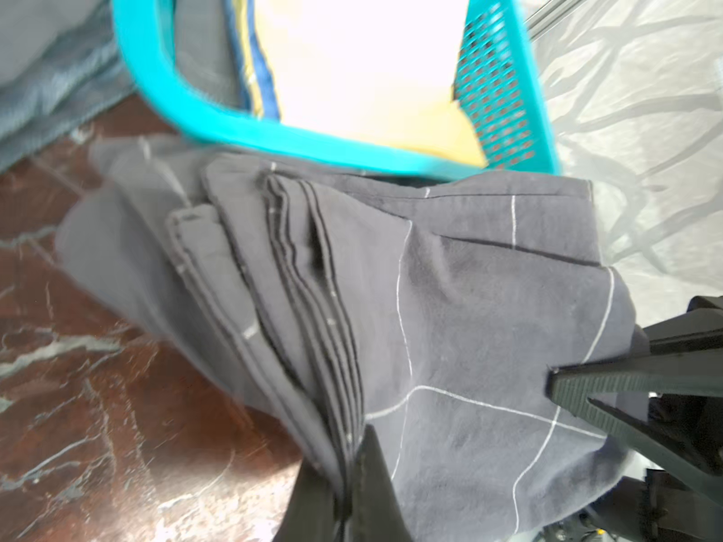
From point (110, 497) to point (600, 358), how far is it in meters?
0.255

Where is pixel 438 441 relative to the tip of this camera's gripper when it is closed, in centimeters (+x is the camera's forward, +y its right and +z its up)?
(5.8, 4.3, -2.9)

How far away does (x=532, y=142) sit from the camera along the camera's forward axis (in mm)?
315

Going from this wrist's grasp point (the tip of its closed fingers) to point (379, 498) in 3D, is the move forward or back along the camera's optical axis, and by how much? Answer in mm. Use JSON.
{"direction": "back", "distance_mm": 30}

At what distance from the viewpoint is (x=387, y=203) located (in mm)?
148

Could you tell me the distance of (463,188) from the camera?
157 millimetres

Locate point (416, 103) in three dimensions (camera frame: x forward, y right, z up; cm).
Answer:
(29.6, 5.2, 15.2)

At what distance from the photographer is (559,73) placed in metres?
0.676

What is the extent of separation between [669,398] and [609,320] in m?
0.046

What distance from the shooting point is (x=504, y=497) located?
0.170m

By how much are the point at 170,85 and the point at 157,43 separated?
0.014m

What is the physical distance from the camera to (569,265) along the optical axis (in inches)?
6.26

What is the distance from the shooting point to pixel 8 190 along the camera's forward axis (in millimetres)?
142

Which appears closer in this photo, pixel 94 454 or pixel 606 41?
pixel 94 454

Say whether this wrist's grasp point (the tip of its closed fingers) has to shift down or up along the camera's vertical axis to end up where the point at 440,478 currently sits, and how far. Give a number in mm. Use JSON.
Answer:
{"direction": "down", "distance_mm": 47}

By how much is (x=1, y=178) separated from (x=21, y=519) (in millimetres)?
150

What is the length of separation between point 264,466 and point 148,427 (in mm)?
72

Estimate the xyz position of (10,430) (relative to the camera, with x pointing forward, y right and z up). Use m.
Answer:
(0.129, -0.160, -0.068)

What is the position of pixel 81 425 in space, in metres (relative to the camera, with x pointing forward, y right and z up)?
(0.143, -0.140, -0.072)

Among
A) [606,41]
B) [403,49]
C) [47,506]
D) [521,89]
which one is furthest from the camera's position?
[606,41]

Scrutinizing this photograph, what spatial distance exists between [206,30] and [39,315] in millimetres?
171

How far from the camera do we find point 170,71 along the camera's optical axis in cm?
9.8

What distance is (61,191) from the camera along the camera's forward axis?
0.154m

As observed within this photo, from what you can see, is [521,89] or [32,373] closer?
[32,373]

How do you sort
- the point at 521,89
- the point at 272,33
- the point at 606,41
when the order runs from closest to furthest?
the point at 272,33 < the point at 521,89 < the point at 606,41

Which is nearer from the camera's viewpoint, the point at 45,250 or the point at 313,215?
the point at 313,215

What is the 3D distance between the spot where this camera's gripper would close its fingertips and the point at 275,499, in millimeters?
136
